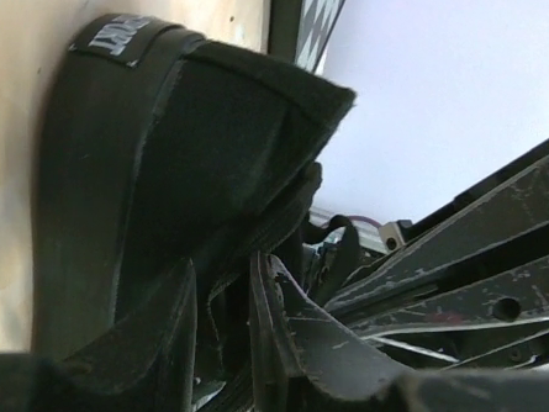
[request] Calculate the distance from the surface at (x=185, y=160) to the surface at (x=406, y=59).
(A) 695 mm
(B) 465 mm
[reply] A
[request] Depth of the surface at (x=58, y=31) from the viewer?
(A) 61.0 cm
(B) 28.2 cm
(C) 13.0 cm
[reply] C
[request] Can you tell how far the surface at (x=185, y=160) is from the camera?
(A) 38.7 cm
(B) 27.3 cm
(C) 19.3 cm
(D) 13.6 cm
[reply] D
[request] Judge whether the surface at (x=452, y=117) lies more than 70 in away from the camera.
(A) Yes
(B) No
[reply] B
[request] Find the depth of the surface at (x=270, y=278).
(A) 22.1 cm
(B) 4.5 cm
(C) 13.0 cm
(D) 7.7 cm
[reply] C
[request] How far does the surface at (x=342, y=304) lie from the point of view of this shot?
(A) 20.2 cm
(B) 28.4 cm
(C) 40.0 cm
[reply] A
